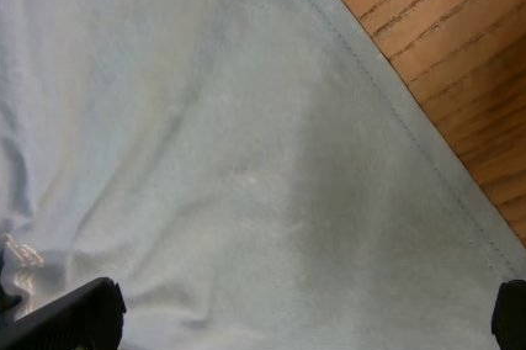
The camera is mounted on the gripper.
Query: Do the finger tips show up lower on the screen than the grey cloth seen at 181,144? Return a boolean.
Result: True.
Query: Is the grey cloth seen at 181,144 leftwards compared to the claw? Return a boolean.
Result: True
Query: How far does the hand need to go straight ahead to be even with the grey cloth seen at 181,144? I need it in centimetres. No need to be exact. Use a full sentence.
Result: Depth-wise, along the approach, the grey cloth seen at 181,144 lies in front of the fingers by 11 centimetres.
